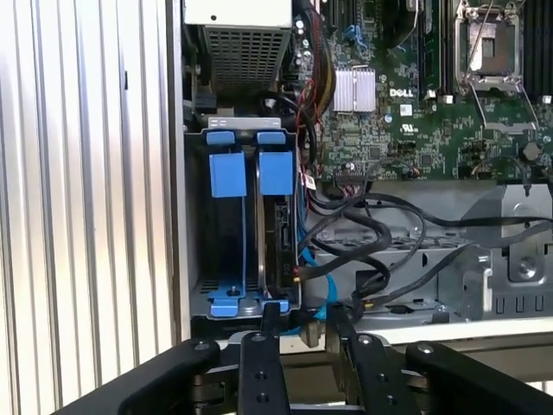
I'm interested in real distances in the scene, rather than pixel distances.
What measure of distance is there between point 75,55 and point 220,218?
216 mm

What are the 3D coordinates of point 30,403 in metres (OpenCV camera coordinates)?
(-0.243, 0.189, 0.335)

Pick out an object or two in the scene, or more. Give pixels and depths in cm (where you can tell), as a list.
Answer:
- disk (278, 228): 21.7 cm
- blue cable (332, 290)

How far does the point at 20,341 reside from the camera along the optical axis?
33.2 cm

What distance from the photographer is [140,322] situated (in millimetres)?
349

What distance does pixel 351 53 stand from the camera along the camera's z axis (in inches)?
13.83

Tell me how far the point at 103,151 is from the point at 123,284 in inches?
5.34

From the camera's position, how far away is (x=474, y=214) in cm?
32.5

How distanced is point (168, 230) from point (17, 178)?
0.497 ft

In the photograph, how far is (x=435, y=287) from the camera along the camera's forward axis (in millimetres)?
287

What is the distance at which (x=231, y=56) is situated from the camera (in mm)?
236

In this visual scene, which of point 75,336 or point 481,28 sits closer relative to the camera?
point 75,336

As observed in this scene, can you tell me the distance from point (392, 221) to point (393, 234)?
1.4cm

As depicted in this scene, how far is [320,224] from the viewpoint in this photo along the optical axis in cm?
24.8

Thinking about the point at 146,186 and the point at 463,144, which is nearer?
the point at 146,186

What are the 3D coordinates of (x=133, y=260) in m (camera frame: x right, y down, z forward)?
(-0.145, 0.049, 0.347)

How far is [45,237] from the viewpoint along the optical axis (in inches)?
13.13

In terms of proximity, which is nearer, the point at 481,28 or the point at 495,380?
the point at 495,380
